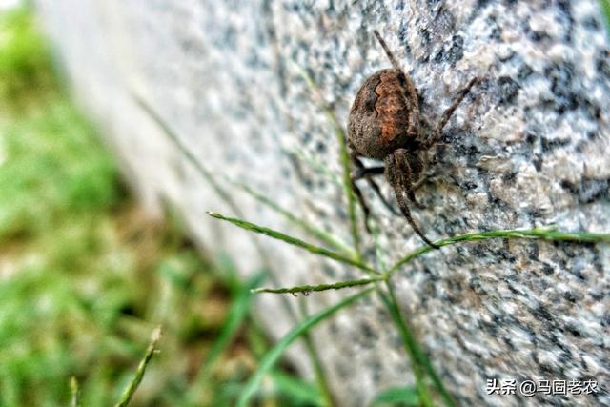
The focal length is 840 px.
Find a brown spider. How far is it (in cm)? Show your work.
Position in the image: (394, 134)
Edge pixels: (376, 31), (424, 241)
Size in the image = sqrt((424 - 376)**2 + (241 - 31)**2) = 215 px
True size ~ 3.5 cm
Depth = focal length * true size / size in the image = 840 * 3.5 / 215 = 13.7 cm
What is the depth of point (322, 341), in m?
0.198
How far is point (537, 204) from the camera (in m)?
0.120
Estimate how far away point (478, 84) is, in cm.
12.2
